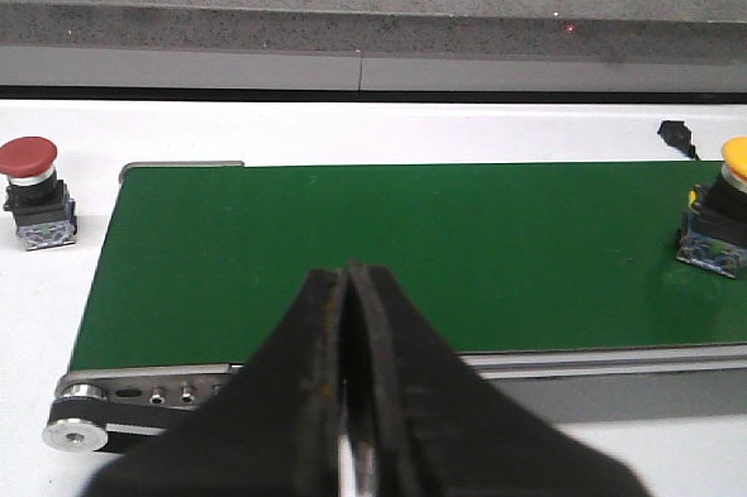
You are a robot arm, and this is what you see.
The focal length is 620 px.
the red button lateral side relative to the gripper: Left.
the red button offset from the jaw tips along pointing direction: 28.8 cm.
